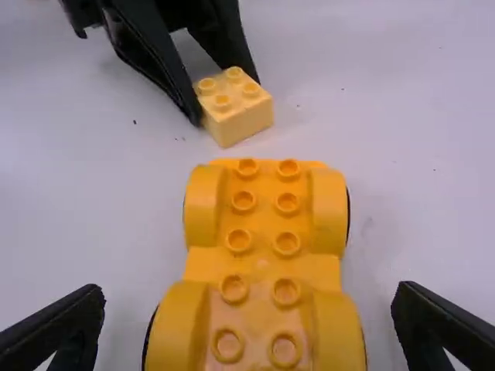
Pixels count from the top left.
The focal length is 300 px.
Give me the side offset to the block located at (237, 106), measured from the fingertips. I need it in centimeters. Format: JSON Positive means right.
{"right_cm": -0.6}

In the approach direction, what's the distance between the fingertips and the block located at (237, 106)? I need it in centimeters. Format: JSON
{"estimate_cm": 8.4}

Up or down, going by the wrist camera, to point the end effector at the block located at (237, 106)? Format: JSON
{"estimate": "up"}

